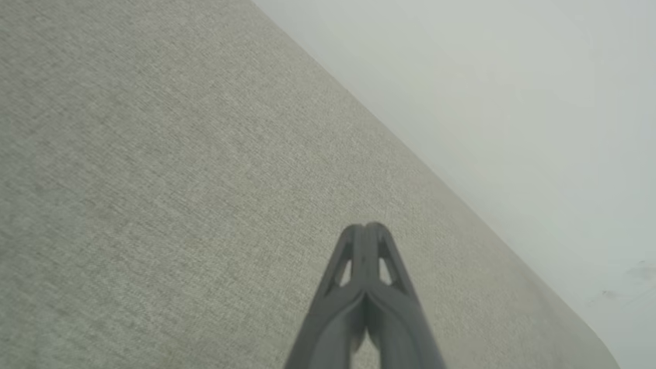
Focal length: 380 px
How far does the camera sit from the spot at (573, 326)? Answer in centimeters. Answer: 48.9 centimeters
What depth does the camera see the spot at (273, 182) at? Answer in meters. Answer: 0.259 meters
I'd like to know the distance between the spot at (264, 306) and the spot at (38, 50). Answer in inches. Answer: 6.8 inches
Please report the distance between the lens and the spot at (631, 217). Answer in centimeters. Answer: 64.8 centimeters
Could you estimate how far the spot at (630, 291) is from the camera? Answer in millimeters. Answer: 745 millimeters
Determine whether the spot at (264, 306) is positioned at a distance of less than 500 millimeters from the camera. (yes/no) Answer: yes
